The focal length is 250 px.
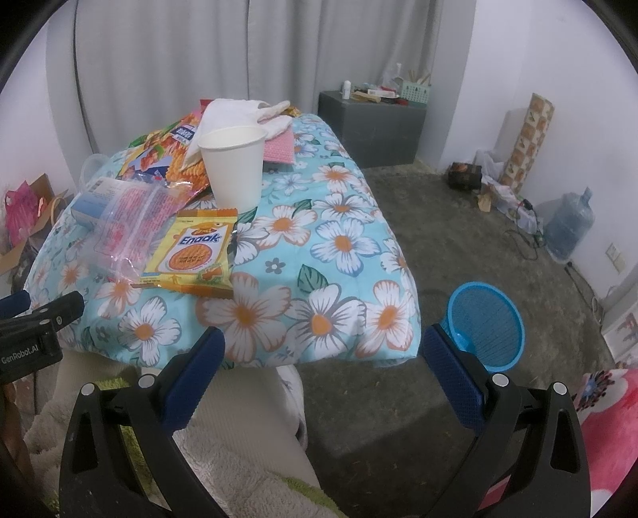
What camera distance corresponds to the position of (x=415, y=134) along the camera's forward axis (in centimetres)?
124.4

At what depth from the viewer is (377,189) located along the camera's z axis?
1.19m

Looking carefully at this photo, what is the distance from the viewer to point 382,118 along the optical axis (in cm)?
110.3

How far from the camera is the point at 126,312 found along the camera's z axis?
0.524 feet

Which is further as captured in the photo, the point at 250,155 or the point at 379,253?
the point at 379,253

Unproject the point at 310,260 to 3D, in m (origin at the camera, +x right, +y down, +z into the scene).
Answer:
(-0.013, -0.001, 0.218)

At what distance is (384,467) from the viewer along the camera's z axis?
44.6cm

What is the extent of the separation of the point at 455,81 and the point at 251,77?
1.11m

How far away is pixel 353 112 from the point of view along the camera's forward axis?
103.1 centimetres

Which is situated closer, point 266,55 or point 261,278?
point 261,278

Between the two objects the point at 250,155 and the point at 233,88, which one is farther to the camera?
the point at 233,88

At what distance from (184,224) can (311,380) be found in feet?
1.79

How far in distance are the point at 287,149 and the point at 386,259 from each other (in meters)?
0.20

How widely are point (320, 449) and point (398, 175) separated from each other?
1343 millimetres

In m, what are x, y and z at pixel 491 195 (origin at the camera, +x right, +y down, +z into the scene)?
(0.978, -0.393, 1.162)

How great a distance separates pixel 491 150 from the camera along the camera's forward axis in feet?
4.45

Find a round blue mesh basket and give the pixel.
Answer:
[488, 328]

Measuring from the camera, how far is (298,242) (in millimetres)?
232
